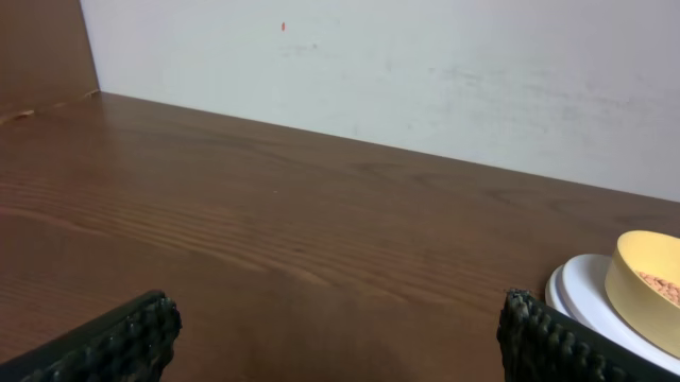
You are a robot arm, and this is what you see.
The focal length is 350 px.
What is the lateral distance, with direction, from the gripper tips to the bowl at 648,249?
Right by 28.5 cm.
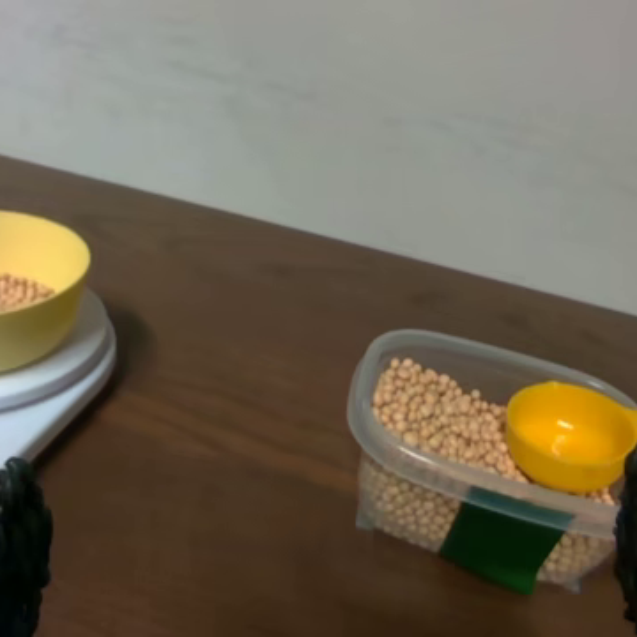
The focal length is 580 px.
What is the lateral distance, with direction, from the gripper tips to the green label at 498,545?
Right by 8.2 cm.
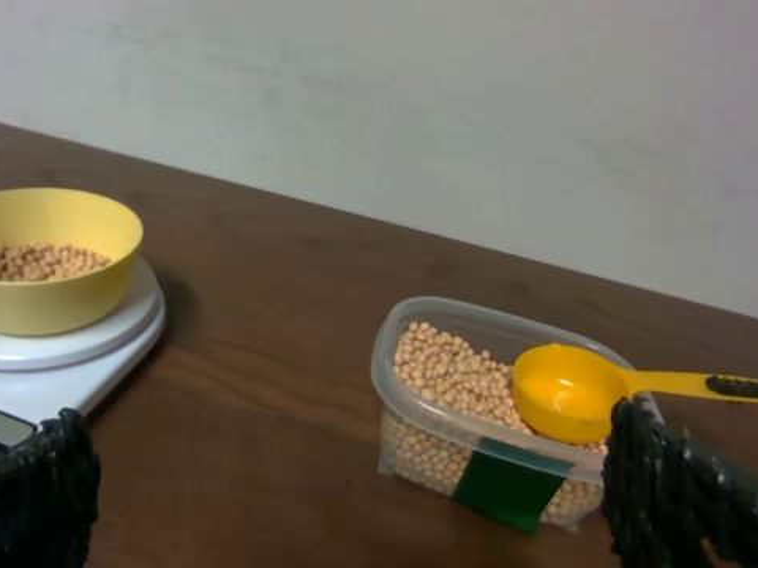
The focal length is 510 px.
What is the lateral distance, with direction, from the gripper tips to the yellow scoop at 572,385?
Right by 14.0 cm.
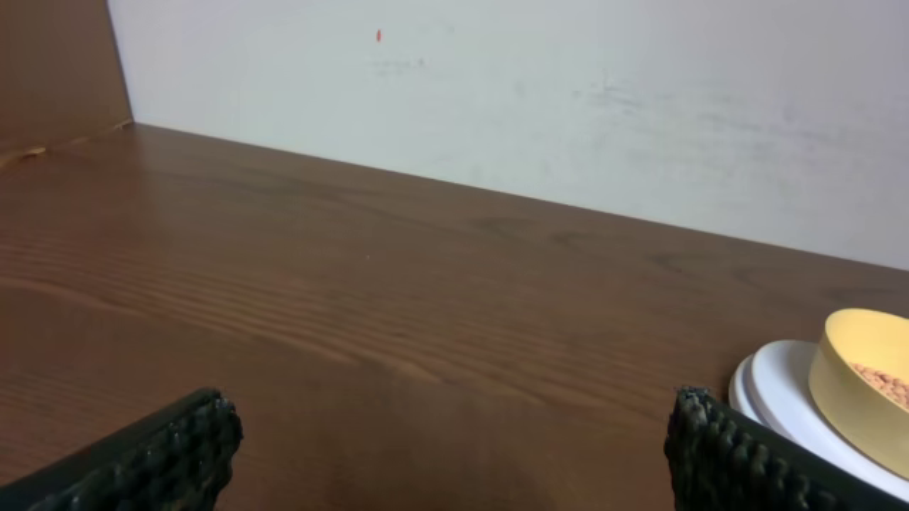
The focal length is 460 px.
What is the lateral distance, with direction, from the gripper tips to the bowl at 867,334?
Right by 28.4 cm.
